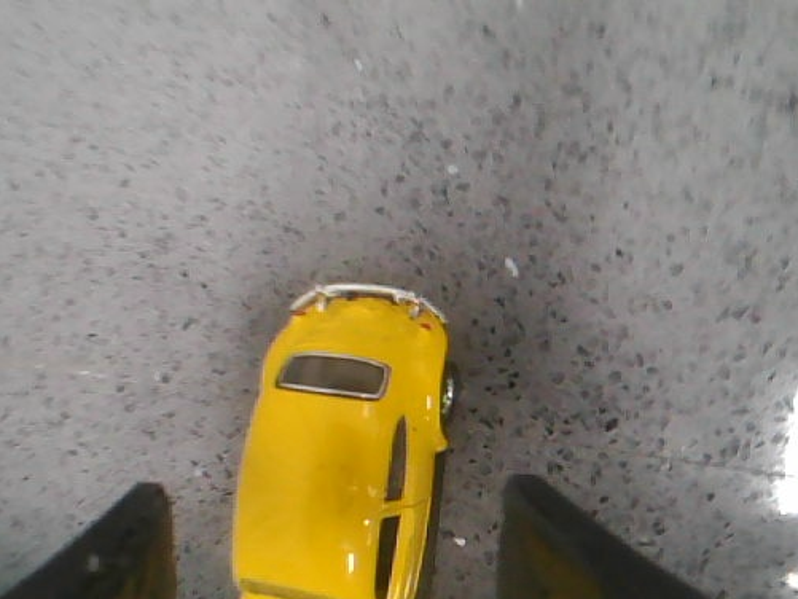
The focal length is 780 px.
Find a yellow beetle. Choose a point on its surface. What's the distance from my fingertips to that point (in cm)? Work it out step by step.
Where the fingertips would meet: at (326, 573), depth: about 11.6 cm
Yellow beetle: at (336, 494), depth: about 16.9 cm
Ahead = object depth - fingertip depth = 16.9 - 11.6 = 5.3 cm
Right of the fingertips: about 0.2 cm
Down from the fingertips: about -0.2 cm
Straight-line distance = sqrt(ahead^2 + right^2 + down^2) = sqrt(5.3^2 + 0.2^2 + (-0.2)^2) = 5.3 cm
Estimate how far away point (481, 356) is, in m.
0.200
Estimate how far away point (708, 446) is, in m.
0.179
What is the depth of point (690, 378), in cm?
18.2
